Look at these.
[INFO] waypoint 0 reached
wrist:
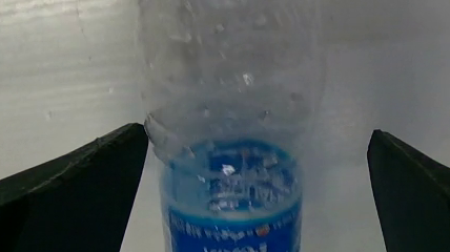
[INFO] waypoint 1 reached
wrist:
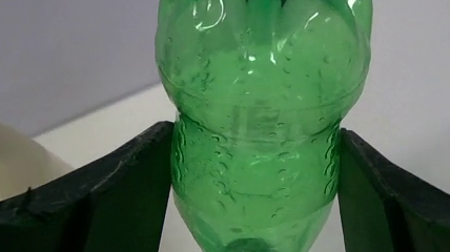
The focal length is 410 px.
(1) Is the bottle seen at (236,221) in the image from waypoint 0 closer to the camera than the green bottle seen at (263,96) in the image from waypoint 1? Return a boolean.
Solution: False
